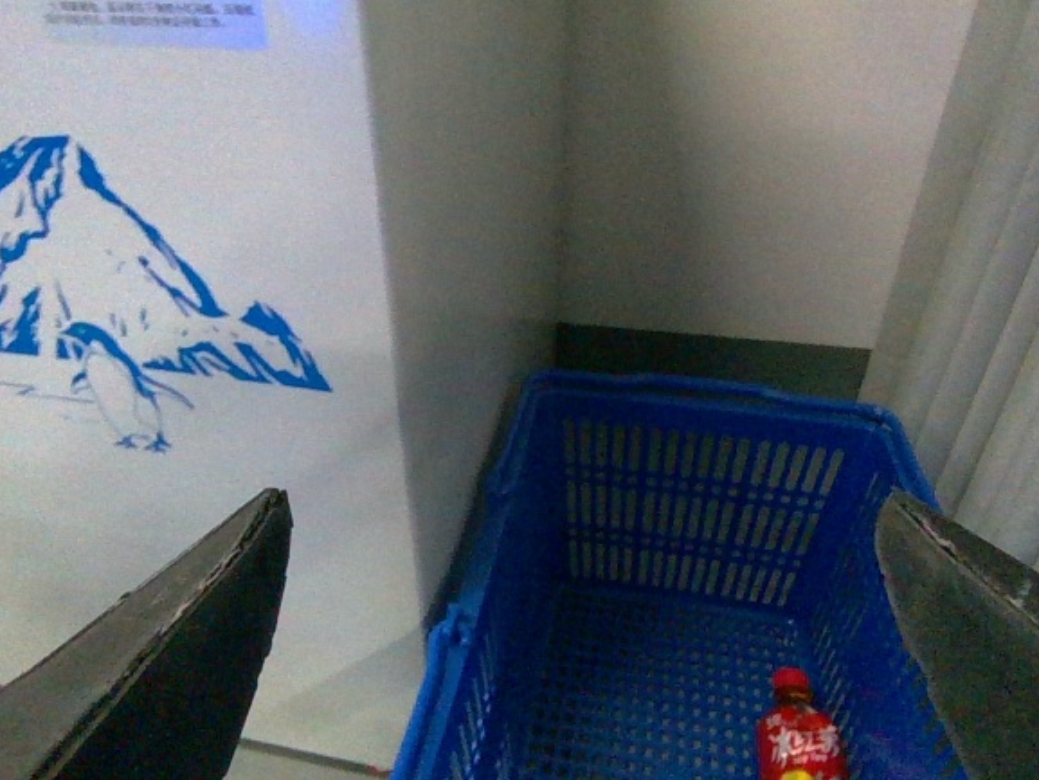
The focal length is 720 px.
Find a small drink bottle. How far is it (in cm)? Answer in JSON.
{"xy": [805, 743], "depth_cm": 58.5}
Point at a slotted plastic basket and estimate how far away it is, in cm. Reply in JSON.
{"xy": [699, 492], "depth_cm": 68.9}
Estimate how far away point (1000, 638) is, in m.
0.078
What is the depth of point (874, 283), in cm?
76.7
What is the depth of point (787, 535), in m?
0.694
